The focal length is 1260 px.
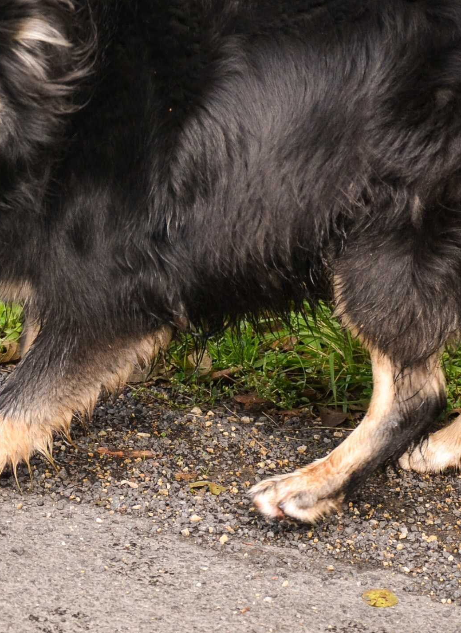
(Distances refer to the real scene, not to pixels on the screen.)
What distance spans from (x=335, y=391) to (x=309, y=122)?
1.15m

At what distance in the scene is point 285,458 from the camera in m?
3.56

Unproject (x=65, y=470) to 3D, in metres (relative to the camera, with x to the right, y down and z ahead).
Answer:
(-0.45, 0.42, 3.45)

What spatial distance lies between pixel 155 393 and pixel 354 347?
25.9 inches

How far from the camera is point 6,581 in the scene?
9.30ft

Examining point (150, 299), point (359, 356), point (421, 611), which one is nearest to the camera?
point (421, 611)

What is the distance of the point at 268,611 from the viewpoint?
277cm

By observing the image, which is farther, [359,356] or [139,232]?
[359,356]

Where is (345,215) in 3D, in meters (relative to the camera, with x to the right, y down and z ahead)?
(0.29, -0.26, 3.18)

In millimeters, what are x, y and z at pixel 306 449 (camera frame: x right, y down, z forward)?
(217, 378, 3620)

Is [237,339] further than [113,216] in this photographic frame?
Yes

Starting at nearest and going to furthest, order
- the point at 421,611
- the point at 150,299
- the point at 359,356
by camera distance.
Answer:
the point at 421,611 < the point at 150,299 < the point at 359,356

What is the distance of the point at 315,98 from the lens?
312cm

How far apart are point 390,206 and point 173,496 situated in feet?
3.06

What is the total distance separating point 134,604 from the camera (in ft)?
9.06

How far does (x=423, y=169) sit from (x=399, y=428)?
69cm

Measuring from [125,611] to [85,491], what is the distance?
626 millimetres

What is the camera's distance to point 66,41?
3.11 m

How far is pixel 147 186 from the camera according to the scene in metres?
3.23

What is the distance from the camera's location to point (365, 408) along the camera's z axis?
3997mm

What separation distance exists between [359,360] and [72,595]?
1.57 m

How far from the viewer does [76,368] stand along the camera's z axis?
10.8ft
